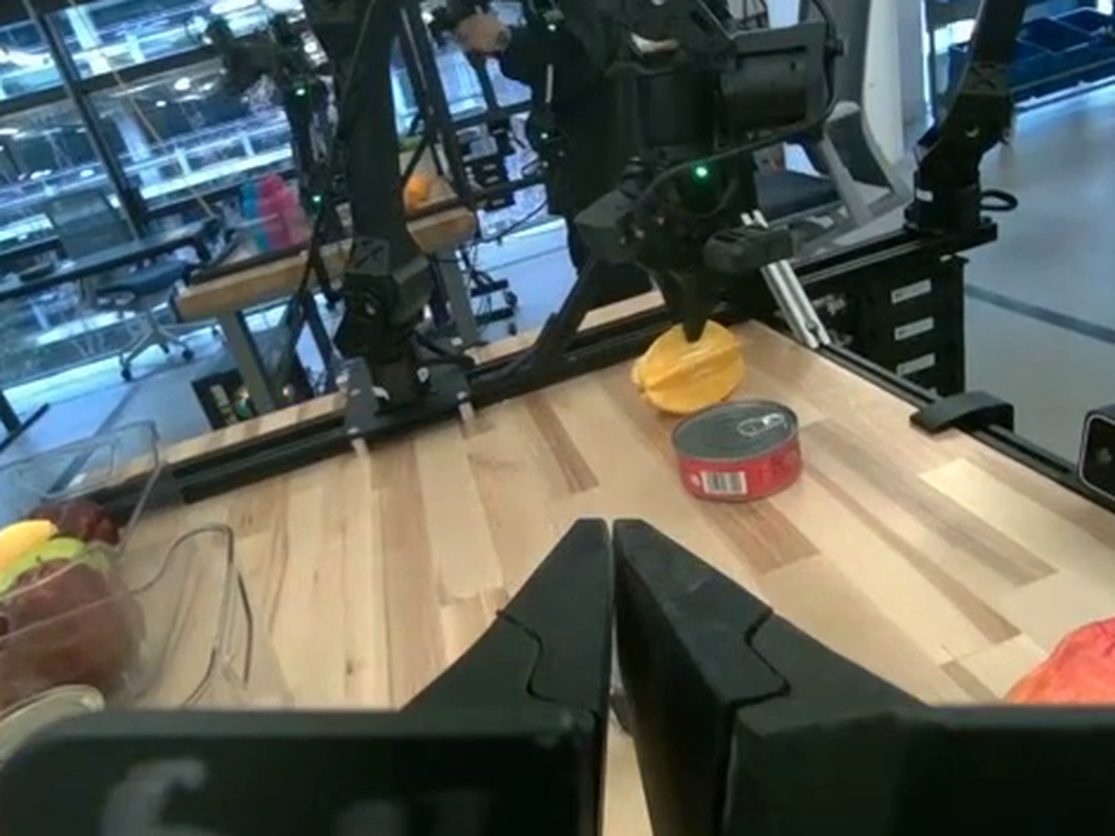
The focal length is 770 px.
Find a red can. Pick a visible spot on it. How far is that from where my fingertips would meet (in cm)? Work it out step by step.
Where the fingertips would meet: at (617, 552), depth ≈ 11.0 cm
Red can: at (738, 447), depth ≈ 49.7 cm
Forward = object depth - fingertip depth = 49.7 - 11.0 = 38.7 cm
Right of the fingertips ≈ 11.5 cm
Down from the fingertips ≈ 0.0 cm
Total distance = √(forward² + right² + down²) = √(38.7² + 11.5² + 0.0²) = 40.4 cm
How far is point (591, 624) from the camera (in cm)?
7.2
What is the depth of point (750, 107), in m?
0.510
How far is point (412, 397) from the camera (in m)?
0.750
